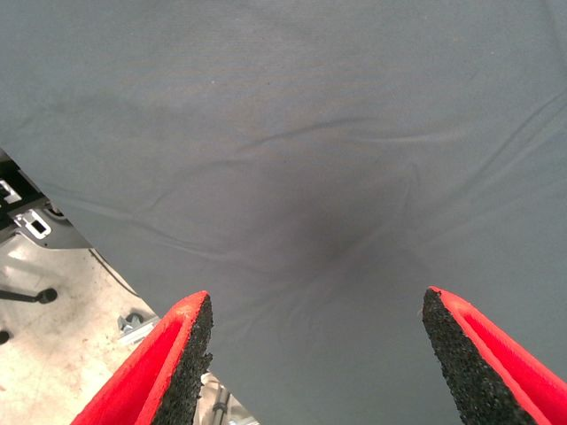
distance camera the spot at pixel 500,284 Somewhere near 33.8 centimetres.
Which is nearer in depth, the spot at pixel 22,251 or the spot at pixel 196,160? Pretty sure it's the spot at pixel 196,160.
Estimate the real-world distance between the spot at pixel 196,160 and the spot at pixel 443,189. That's roughly 21.9 centimetres.
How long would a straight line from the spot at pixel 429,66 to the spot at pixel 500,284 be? Close to 22.4 centimetres.
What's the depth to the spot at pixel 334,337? 37.4 centimetres, roughly.
